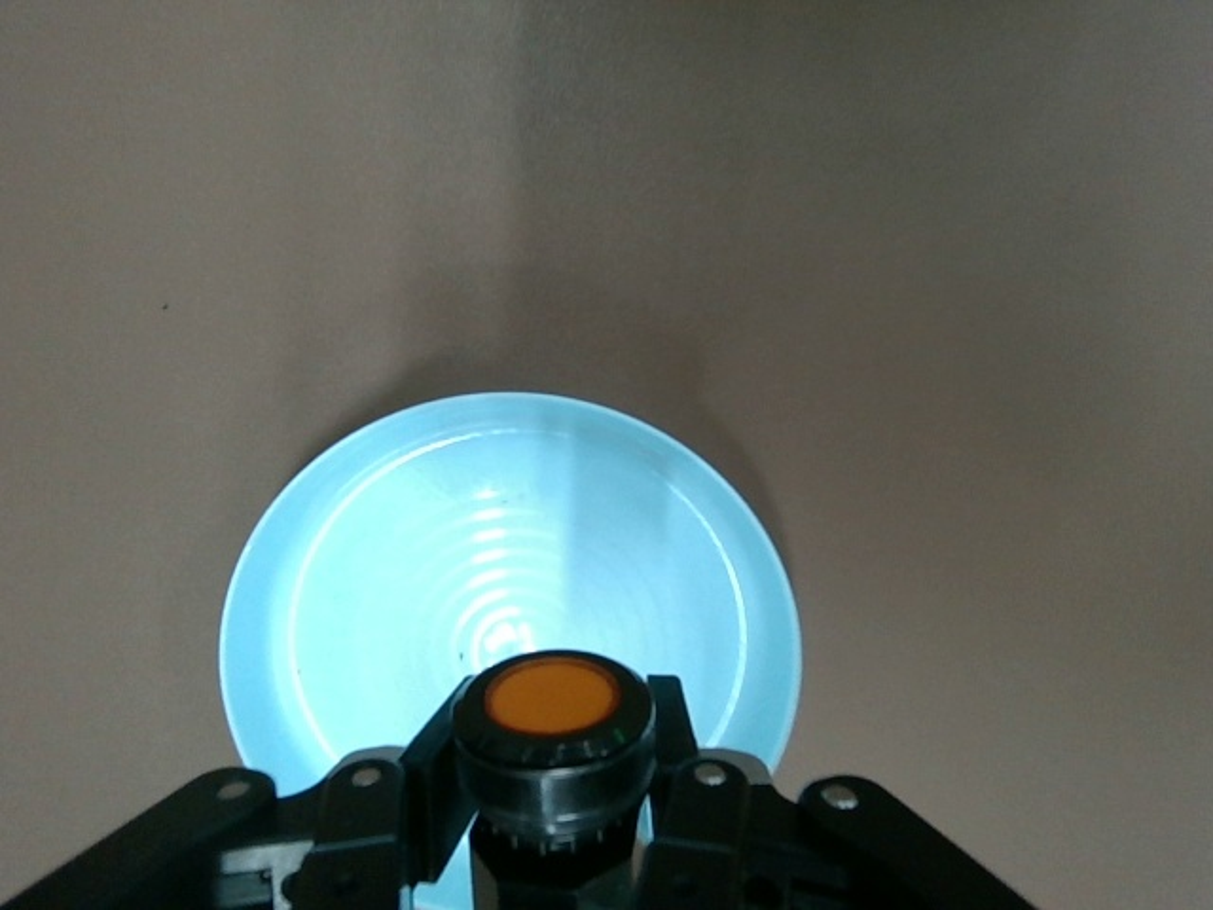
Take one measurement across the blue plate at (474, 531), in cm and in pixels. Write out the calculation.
Actual span ≈ 17.9 cm
Edges: (226, 602), (784, 571)
Span in the image = √((784 - 226)² + (602 - 571)²) = 559 px
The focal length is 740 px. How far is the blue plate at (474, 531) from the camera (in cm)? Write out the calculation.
Depth = focal length × actual span / span in the image = 740 × 17.9 / 559 = 23.7 cm
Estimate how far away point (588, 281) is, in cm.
23.2
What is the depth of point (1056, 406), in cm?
24.9
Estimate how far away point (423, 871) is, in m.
0.087
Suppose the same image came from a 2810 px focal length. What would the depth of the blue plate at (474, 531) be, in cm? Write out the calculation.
Depth = focal length × actual span / span in the image = 2810 × 17.9 / 559 = 90.0 cm
